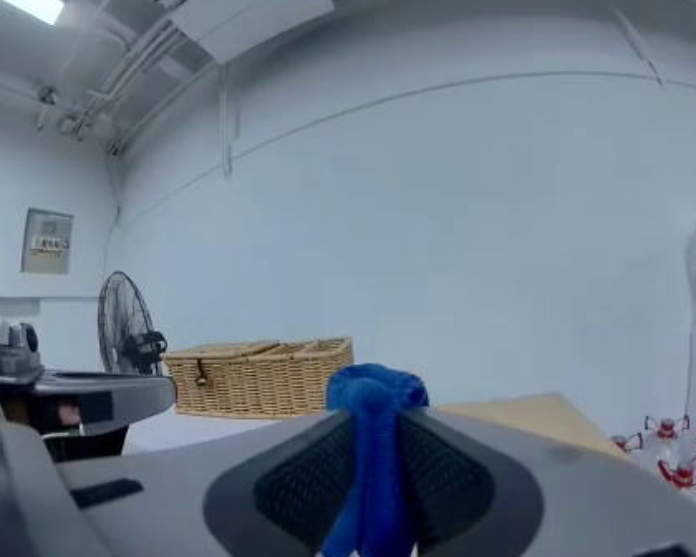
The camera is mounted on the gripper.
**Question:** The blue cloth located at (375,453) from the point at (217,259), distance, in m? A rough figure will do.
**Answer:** Around 1.65 meters.

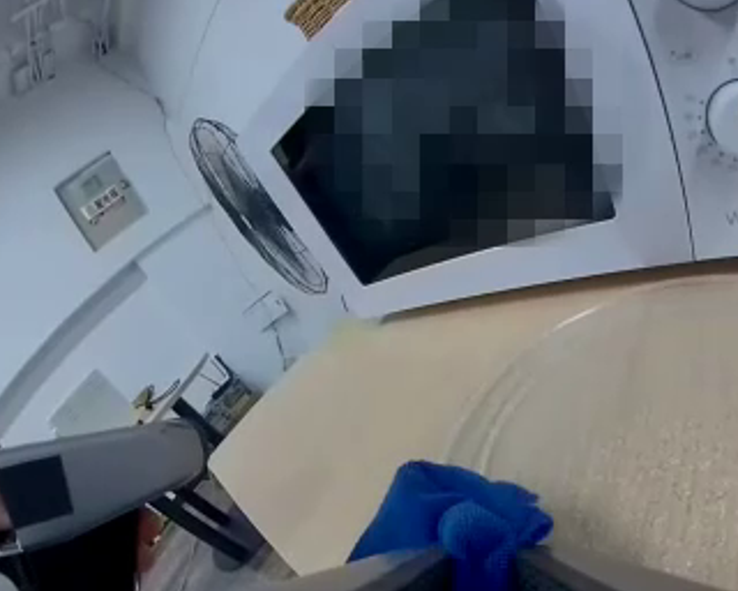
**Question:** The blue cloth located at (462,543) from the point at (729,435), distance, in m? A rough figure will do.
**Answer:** Around 0.12 meters.

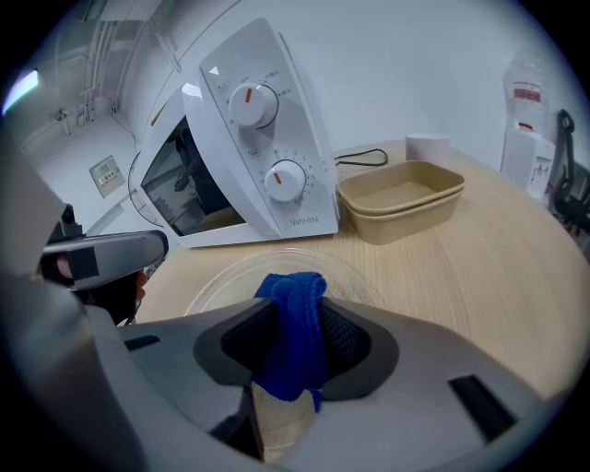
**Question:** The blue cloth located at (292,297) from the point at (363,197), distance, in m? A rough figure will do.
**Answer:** Around 0.20 meters.

